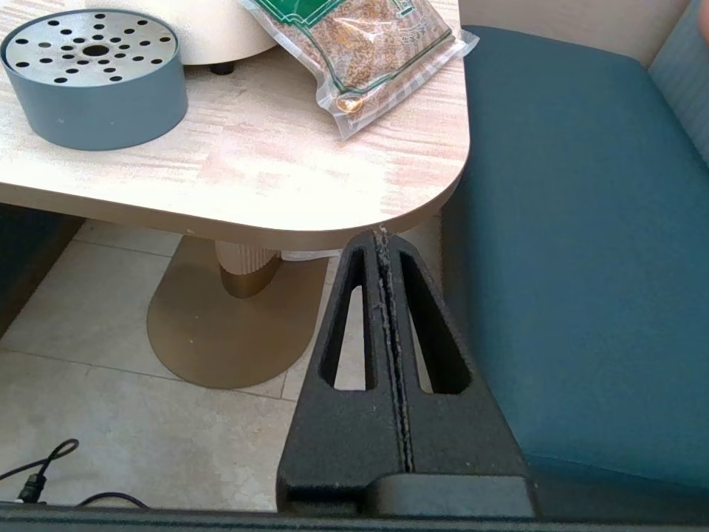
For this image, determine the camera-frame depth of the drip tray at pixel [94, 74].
about 31.0cm
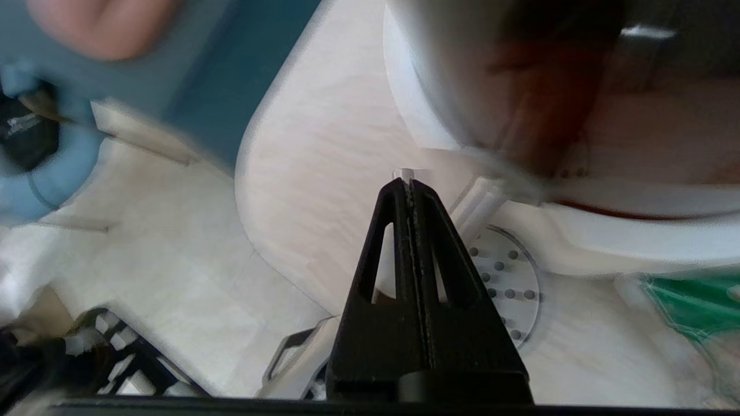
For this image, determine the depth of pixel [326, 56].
about 47.0cm
